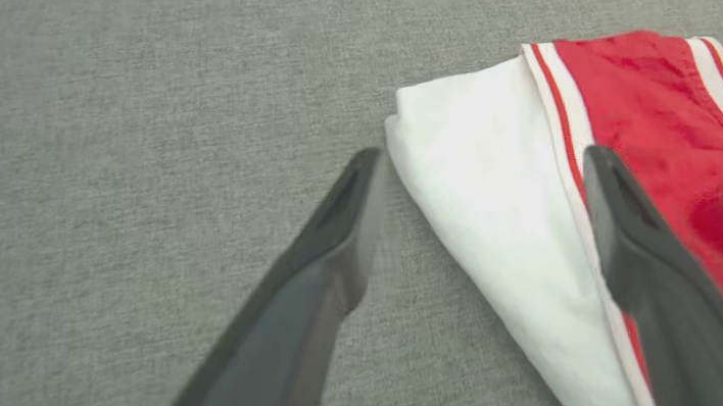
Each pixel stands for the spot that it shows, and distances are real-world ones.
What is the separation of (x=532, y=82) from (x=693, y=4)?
0.118 m

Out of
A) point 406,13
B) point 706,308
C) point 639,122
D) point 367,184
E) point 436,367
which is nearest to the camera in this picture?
point 706,308

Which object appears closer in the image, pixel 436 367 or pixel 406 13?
pixel 436 367

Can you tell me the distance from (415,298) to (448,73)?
9.5 cm

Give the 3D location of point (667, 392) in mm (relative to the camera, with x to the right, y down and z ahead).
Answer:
(40, 26, 63)

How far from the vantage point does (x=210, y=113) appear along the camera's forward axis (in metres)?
0.204

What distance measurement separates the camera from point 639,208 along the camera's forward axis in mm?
78

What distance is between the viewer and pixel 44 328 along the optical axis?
177mm

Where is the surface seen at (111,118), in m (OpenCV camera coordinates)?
(-0.092, -0.033, 0.205)

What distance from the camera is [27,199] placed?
0.635ft

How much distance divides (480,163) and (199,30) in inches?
5.25

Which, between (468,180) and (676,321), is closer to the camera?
(676,321)

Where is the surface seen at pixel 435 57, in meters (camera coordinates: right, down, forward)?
(0.032, -0.063, 0.210)

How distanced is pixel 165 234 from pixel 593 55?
181 mm

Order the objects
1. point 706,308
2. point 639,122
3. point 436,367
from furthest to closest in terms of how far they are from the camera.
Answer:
point 639,122 → point 436,367 → point 706,308

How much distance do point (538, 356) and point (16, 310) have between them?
162mm

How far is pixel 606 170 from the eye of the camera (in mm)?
88

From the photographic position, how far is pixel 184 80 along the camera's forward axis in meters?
0.211

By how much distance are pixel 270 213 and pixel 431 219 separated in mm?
57

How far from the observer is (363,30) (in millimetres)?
218

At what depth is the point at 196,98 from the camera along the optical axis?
0.207 meters

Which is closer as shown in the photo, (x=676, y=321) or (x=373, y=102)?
(x=676, y=321)

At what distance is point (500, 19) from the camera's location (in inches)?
8.61
